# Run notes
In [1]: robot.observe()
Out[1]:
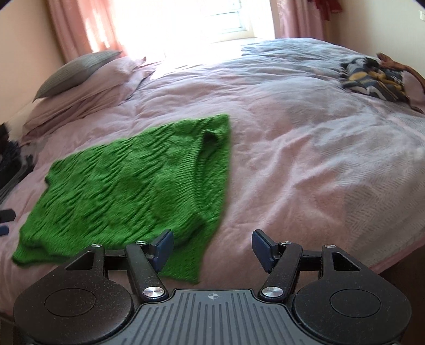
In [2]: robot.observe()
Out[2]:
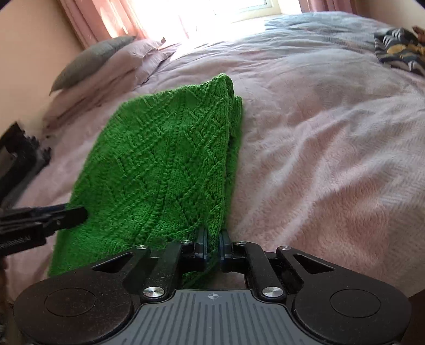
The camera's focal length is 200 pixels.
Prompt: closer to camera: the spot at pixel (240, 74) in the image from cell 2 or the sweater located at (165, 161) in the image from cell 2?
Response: The sweater located at (165, 161) in the image from cell 2.

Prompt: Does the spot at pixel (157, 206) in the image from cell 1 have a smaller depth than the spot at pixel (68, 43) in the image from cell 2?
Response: Yes.

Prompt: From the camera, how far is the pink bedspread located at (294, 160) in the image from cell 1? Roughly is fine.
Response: 265 millimeters.

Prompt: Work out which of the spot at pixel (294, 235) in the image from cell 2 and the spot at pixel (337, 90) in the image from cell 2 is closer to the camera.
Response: The spot at pixel (294, 235) in the image from cell 2.

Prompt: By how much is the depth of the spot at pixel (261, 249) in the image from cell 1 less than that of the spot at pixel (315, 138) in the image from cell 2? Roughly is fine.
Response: 84 millimeters.

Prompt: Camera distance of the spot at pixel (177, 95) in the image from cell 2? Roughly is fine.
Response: 226 millimeters.

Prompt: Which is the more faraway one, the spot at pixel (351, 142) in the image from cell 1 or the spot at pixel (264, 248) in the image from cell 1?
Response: The spot at pixel (351, 142) in the image from cell 1.

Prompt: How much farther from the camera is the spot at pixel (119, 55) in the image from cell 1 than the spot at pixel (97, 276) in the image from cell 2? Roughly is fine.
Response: 913 millimeters.

